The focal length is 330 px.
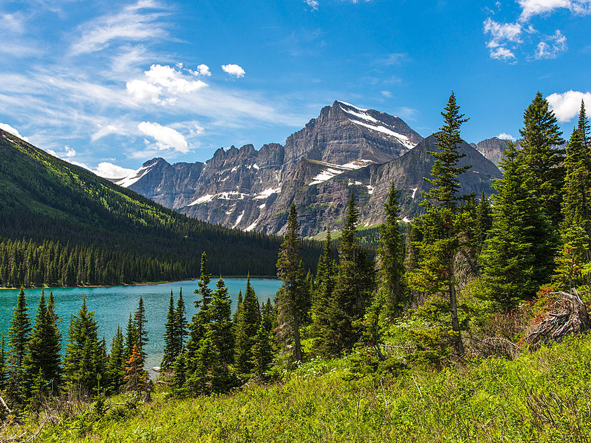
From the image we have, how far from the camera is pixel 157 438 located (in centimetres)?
1163

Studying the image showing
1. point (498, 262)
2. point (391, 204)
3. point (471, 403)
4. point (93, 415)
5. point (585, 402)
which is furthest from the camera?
point (391, 204)

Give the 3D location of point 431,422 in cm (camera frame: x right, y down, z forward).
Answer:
(319, 475, 787)

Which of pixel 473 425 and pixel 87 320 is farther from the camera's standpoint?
pixel 87 320

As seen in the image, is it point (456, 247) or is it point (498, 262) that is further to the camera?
point (498, 262)

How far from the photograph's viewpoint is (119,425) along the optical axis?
651 inches

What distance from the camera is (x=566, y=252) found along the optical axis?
2077 centimetres

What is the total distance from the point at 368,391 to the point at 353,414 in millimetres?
3864

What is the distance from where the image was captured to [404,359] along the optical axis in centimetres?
1751

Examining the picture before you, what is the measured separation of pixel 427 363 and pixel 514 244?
10.7 m

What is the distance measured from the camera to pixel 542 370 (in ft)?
29.6

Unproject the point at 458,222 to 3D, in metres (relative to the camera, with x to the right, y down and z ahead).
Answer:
(8.54, 0.09, 17.60)

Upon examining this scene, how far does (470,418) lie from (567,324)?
7309 mm

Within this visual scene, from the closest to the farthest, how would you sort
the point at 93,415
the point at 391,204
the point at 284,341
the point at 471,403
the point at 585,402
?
the point at 585,402, the point at 471,403, the point at 93,415, the point at 391,204, the point at 284,341

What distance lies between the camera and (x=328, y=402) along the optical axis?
11.6 m

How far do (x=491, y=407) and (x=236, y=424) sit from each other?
312 inches

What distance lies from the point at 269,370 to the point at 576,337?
2527 centimetres

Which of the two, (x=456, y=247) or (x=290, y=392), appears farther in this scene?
(x=456, y=247)

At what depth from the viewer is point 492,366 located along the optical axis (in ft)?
36.9

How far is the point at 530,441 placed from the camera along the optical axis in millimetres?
5613

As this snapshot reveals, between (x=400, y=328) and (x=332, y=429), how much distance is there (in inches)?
810

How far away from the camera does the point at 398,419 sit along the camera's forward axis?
8.59 m

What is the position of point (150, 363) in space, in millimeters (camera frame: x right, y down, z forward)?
(-20722, 20343, 46648)
